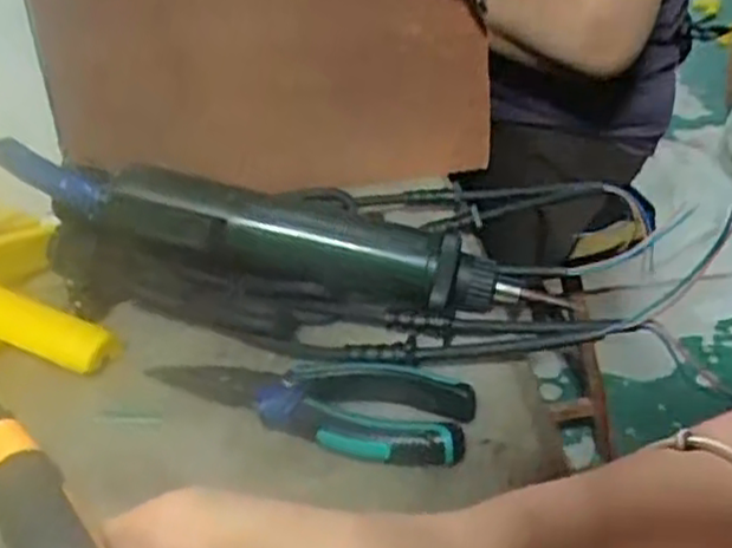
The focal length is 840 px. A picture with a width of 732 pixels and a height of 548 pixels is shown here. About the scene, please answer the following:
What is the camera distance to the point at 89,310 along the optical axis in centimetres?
47.3

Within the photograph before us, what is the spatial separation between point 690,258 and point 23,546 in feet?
6.791

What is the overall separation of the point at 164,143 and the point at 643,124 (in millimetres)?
732

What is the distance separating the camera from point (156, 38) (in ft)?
1.721

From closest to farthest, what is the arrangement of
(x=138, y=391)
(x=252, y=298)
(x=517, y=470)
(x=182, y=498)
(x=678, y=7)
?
1. (x=182, y=498)
2. (x=517, y=470)
3. (x=138, y=391)
4. (x=252, y=298)
5. (x=678, y=7)

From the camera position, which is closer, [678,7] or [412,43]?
[412,43]

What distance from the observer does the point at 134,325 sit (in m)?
0.460

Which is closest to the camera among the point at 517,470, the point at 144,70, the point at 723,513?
the point at 723,513

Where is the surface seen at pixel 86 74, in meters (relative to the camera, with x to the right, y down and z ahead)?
(-0.185, -0.132, 0.564)

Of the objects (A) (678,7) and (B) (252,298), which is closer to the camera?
(B) (252,298)

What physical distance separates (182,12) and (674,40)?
0.736 m

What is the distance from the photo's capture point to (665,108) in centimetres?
115.3

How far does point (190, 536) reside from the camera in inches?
8.29

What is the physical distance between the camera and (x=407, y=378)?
38.6 centimetres

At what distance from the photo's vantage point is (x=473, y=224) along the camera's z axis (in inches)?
20.18

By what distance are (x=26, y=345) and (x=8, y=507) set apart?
23.3cm

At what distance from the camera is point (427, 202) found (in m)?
0.532

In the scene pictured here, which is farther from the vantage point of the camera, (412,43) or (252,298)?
(412,43)

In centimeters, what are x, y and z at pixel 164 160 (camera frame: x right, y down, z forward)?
(-14.2, -8.0, 59.8)

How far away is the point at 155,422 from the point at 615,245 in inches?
31.88

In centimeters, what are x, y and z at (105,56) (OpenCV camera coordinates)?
(-16.7, -14.0, 54.6)

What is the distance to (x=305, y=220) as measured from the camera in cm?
43.9

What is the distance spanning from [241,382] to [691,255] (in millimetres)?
1863
